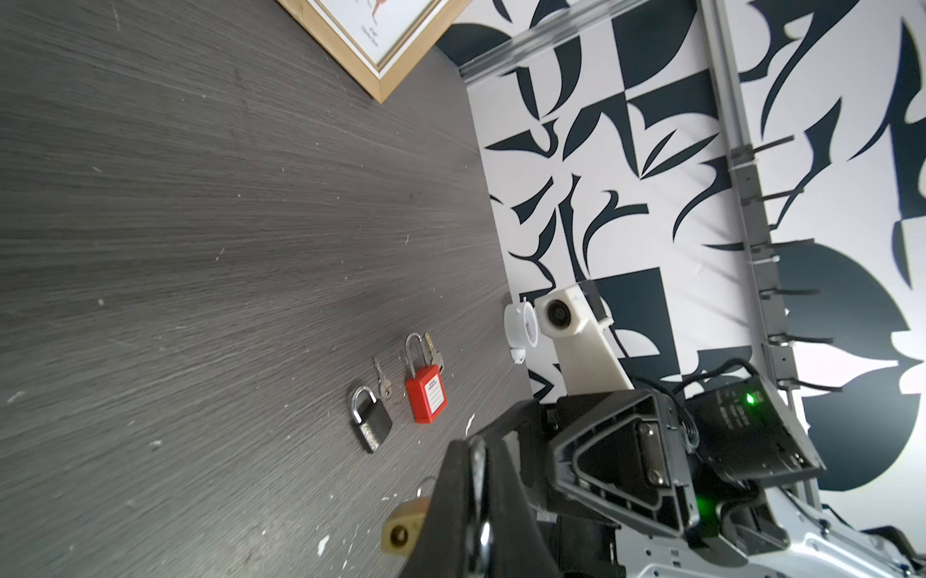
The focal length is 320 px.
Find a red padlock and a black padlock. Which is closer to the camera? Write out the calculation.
Red padlock: at (426, 384), depth ≈ 33.9 cm
Black padlock: at (371, 420), depth ≈ 27.5 cm
Comparison: 27.5 < 33.9
Closer: black padlock
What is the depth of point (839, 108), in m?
0.509
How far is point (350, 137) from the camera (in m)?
0.335
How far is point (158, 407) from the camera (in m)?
0.167
